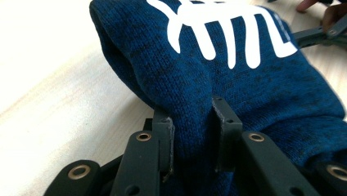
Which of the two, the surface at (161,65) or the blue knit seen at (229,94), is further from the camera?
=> The blue knit seen at (229,94).
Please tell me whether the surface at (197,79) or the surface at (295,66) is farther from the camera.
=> The surface at (295,66).
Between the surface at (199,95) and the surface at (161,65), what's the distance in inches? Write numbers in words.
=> One inch.
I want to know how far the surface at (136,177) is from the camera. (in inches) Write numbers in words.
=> Two inches.
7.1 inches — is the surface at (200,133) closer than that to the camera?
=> Yes.
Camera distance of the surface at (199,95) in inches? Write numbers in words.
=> Three inches.
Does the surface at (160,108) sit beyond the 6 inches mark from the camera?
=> No.
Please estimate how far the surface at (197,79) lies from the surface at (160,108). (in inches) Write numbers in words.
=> One inch.
